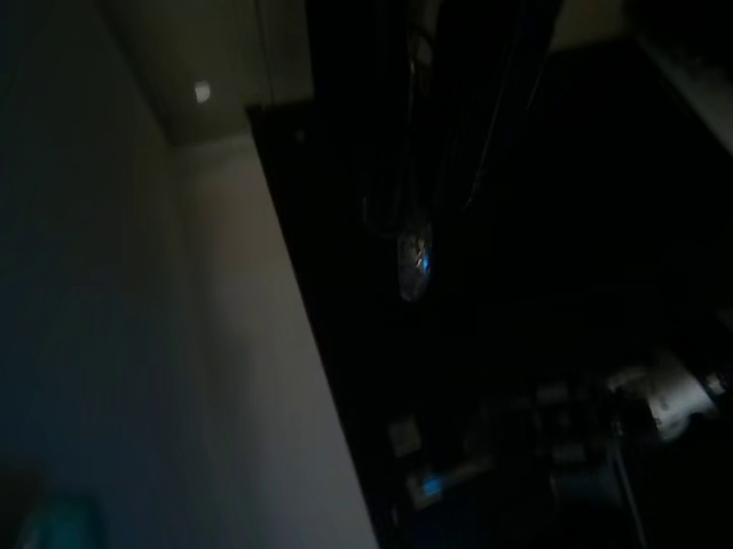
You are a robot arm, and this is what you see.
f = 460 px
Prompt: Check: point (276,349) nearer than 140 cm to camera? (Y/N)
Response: Y

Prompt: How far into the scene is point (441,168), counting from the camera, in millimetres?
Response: The camera is 78 mm from point (441,168).

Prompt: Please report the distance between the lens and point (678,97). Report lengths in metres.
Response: 1.039 m.

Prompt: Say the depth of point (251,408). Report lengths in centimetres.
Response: The depth is 81.4 cm.

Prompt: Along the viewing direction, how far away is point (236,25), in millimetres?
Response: Somewhere near 844 mm.

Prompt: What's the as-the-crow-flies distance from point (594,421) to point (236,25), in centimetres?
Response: They're about 88.9 cm apart.

